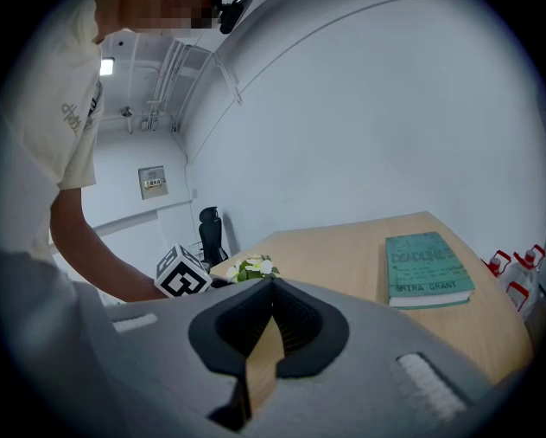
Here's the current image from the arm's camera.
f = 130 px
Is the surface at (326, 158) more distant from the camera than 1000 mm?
nope
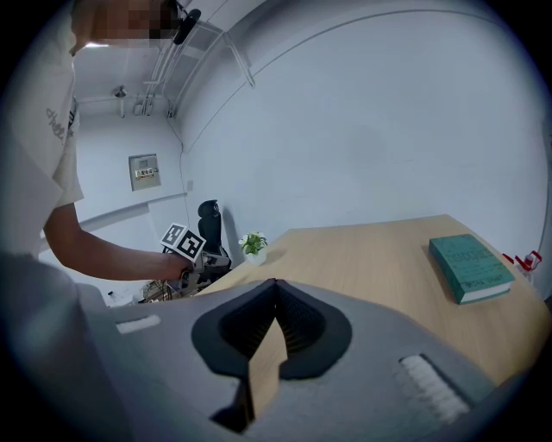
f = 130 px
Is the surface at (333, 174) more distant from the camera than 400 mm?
yep
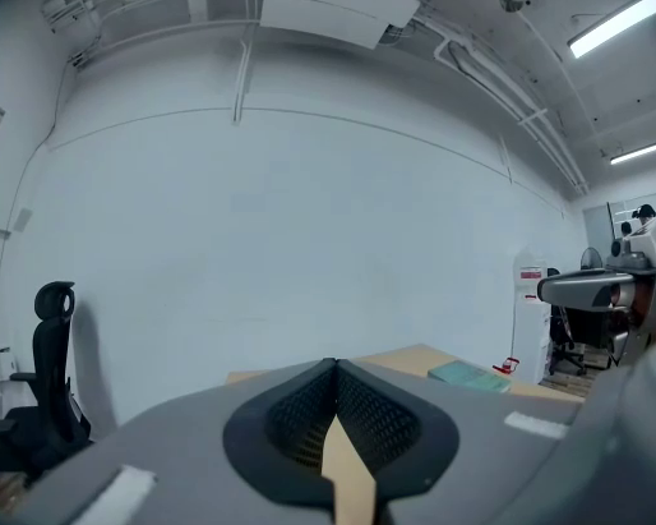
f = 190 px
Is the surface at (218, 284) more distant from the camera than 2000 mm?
nope
